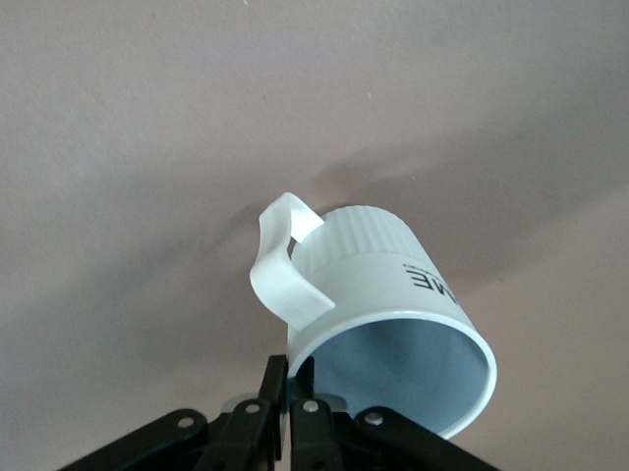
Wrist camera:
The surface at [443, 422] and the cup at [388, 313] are 0.068 m apart.
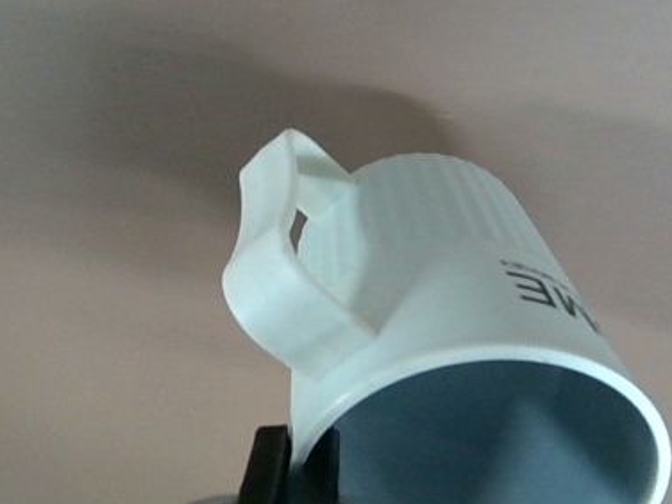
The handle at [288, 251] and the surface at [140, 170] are 0.172 m apart.
